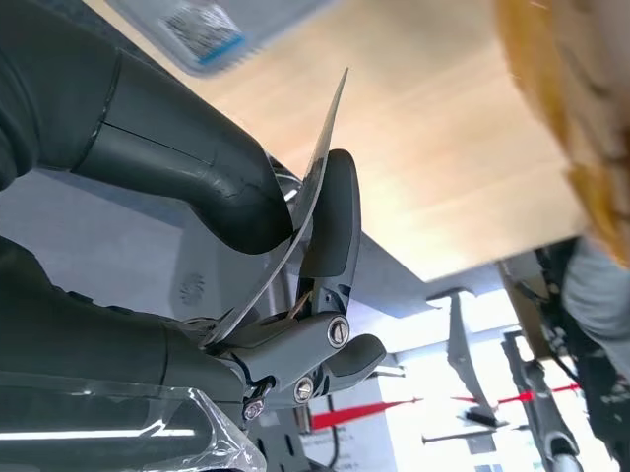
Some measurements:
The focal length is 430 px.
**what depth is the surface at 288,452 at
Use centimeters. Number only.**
97.4

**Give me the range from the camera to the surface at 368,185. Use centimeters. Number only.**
33.1

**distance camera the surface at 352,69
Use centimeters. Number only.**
22.9

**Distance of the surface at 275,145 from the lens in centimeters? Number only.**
27.3

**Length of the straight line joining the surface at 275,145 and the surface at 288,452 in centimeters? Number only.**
90.0

